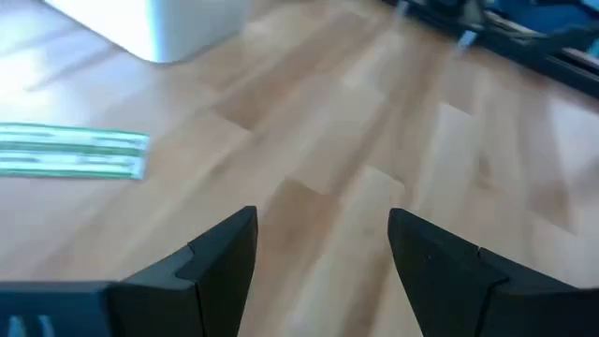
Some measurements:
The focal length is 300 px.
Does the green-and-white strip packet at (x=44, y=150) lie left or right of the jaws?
left
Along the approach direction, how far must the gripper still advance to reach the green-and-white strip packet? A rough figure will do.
around 8 cm
